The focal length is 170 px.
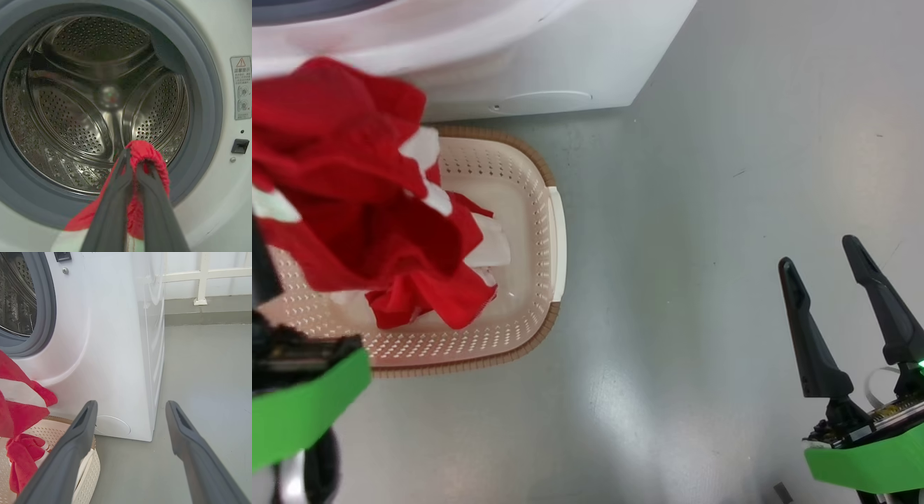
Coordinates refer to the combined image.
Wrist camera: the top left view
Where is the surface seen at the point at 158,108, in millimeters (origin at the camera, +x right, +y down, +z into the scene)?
(92, -50, 467)

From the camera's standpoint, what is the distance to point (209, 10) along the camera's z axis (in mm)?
162

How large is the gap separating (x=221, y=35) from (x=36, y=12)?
0.612 ft

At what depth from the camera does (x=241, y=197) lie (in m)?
0.236

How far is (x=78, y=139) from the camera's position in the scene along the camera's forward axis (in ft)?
1.707

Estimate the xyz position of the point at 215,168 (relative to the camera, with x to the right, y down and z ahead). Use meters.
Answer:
(0.126, 0.060, 0.232)

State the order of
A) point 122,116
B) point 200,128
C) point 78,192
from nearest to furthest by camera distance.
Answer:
point 200,128 < point 78,192 < point 122,116

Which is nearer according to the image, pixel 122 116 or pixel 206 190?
pixel 206 190

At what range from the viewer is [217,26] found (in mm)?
168

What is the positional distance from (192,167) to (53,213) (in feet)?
0.663

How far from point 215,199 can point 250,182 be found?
5.5cm

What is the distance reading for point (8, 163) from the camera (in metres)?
0.239

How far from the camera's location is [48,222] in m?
0.240

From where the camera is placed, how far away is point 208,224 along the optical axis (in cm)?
25.5

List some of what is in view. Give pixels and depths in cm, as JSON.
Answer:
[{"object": "short Chinese heading", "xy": [241, 70], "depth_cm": 18.5}, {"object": "grey warning label", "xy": [241, 87], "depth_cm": 19.2}]

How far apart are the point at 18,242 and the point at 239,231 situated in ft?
1.089

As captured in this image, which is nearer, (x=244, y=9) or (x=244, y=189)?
(x=244, y=9)

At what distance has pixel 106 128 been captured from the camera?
1.681 ft
